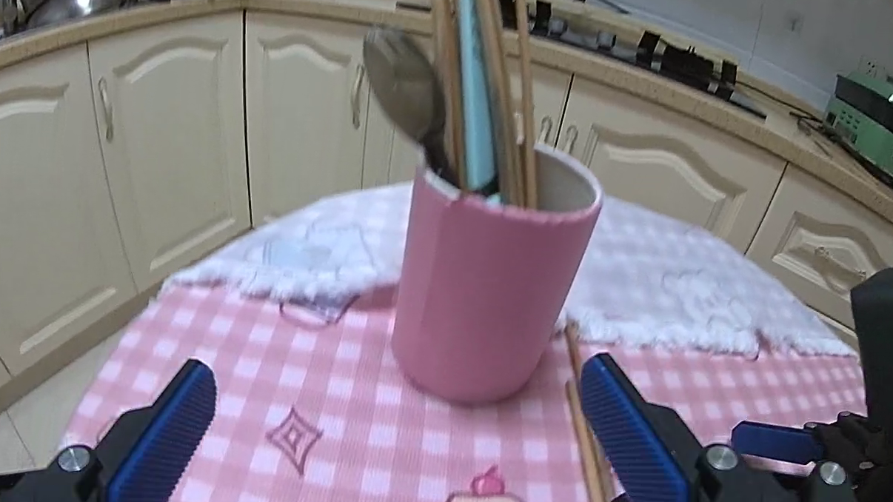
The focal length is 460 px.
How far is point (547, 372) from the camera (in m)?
0.23
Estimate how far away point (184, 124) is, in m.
1.02
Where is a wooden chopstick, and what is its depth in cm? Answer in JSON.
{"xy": [529, 161], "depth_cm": 21.2}
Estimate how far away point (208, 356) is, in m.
0.22
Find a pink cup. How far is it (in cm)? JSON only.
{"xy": [488, 275], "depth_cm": 16.9}
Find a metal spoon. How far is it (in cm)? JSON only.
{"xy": [406, 84], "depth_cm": 16.5}
